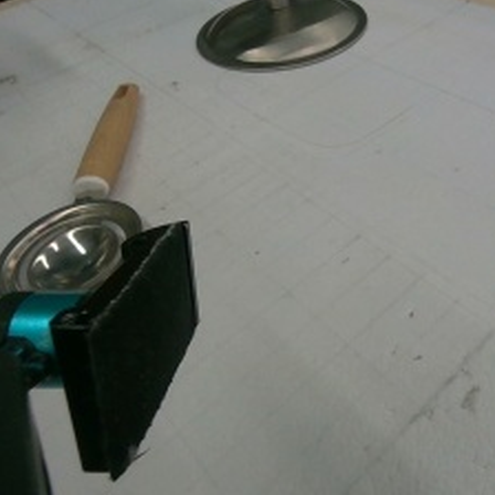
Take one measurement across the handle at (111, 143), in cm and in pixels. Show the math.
Actual span ≈ 2.2 cm
Endpoints: (92, 136), (127, 149)
Apparent span = sqrt((127 - 92)^2 + (149 - 136)^2) = 37 px
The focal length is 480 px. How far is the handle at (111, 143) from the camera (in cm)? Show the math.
Distance = focal length * actual span / apparent span = 480 * 2.2 / 37 = 28.5 cm
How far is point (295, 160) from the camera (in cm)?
28.4
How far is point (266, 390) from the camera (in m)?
0.19
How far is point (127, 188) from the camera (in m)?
0.28
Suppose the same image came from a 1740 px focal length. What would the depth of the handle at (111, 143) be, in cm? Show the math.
Distance = focal length * actual span / apparent span = 1740 * 2.2 / 37 = 103.5 cm
